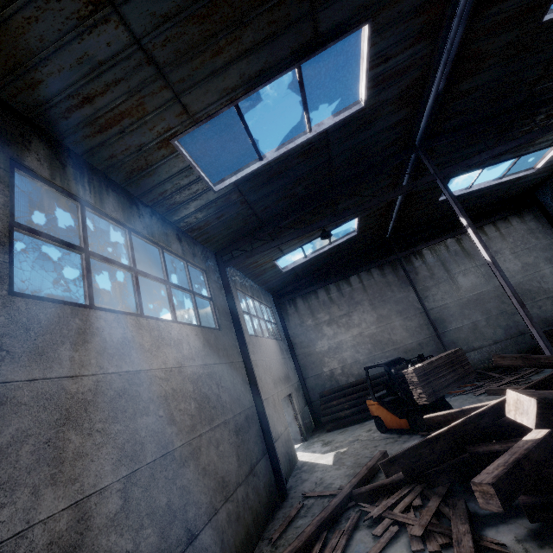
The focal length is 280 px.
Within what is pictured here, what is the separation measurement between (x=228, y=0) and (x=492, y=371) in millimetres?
17602

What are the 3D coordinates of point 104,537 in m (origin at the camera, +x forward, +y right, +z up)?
(3.12, -1.94, -2.94)

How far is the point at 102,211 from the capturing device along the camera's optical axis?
527 cm

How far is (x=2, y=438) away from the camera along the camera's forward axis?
2.60 meters

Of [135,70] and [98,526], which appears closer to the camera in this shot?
[98,526]

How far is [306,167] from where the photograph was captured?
8156 mm

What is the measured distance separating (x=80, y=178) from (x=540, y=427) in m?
6.88

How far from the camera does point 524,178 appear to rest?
13.6 meters

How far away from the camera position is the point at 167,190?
22.2 feet

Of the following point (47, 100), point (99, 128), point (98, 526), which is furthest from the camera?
point (99, 128)

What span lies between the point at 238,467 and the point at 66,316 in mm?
5004

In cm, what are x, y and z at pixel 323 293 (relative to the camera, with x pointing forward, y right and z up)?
(1714, 292, -104)

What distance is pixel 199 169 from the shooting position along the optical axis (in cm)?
666

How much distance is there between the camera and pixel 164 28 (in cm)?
408

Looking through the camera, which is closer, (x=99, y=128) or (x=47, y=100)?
(x=47, y=100)

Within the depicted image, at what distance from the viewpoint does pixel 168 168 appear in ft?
20.5

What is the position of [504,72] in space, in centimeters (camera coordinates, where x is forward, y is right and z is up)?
(746, 614, 551)

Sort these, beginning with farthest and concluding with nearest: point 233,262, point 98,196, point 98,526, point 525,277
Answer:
point 525,277
point 233,262
point 98,196
point 98,526

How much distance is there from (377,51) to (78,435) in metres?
8.38

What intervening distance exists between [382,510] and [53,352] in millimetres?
6287

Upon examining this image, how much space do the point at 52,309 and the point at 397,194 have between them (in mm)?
9396

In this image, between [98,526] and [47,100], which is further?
[47,100]

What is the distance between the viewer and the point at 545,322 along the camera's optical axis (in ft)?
45.8
